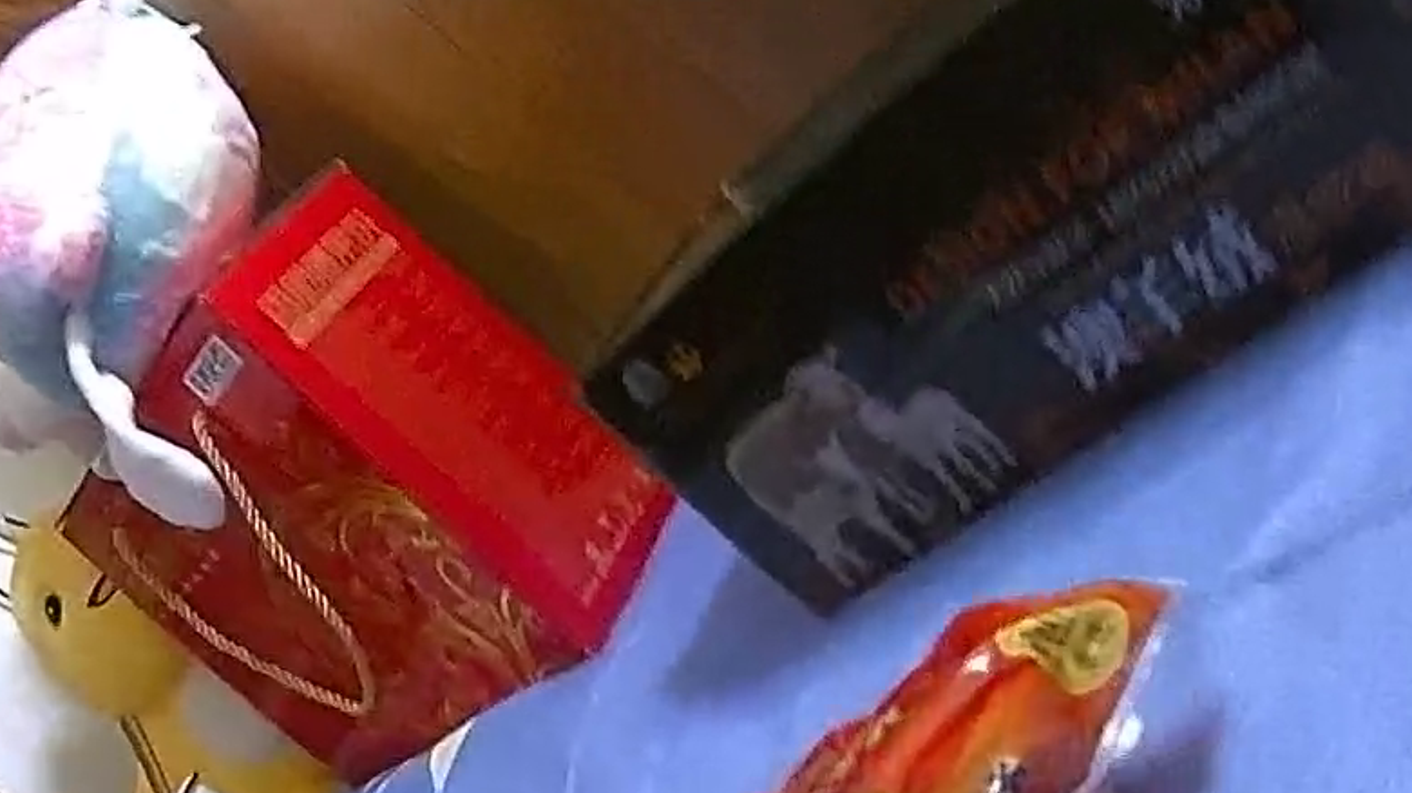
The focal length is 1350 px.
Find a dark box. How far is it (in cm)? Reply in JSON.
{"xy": [1199, 100], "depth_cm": 23.1}
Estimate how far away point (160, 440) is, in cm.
41.7
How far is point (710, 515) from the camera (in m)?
0.32
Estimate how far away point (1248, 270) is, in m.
0.25
